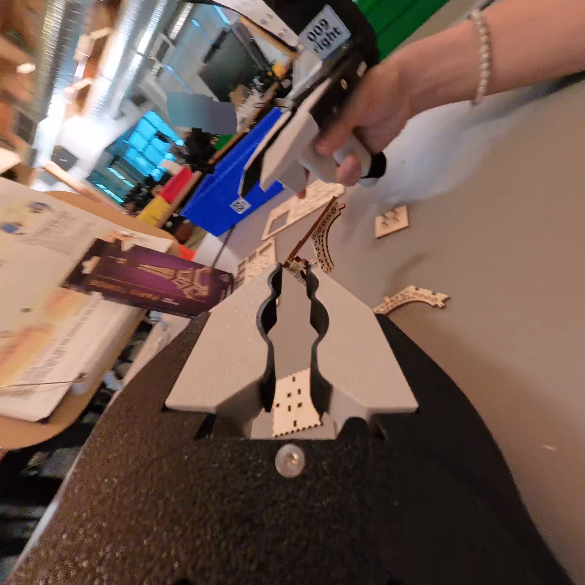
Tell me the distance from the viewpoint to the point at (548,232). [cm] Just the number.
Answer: 15.5
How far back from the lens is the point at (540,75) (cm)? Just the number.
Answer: 20.4
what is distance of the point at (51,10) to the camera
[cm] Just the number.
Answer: 276.3
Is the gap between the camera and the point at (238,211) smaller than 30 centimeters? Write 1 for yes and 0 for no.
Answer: 0
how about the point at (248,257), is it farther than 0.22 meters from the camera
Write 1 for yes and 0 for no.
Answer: 1
